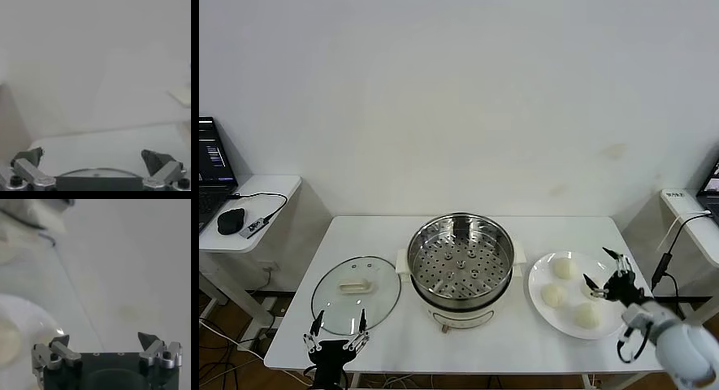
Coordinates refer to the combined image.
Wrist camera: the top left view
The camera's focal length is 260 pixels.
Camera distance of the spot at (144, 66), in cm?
71.1
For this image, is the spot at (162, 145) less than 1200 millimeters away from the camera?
Yep
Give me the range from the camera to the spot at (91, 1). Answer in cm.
68.9
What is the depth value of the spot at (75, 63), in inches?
28.8
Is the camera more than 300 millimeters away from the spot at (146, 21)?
Yep
